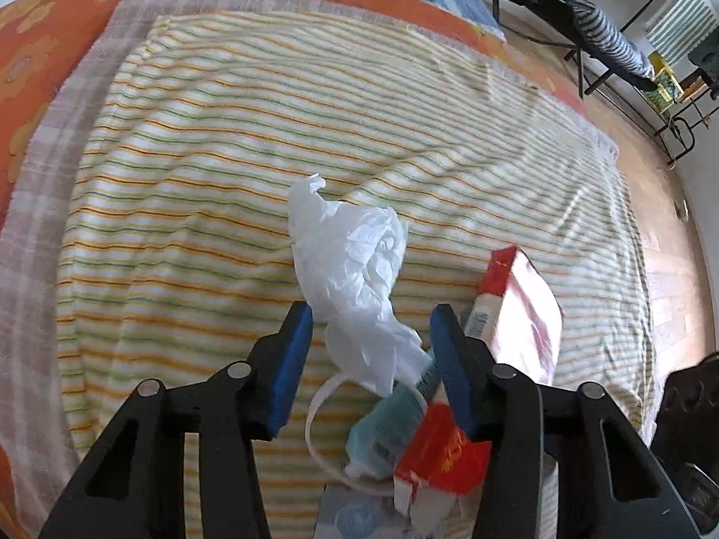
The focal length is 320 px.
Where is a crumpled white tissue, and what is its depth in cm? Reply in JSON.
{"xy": [358, 286], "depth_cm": 12.5}
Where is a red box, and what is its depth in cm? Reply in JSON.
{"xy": [515, 307], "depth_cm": 14.6}
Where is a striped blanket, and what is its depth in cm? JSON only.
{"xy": [204, 194], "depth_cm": 14.3}
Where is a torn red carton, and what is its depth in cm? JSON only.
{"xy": [439, 459], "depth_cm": 10.0}
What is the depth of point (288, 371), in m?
0.08
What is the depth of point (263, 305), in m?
0.14
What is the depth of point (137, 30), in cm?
15.9
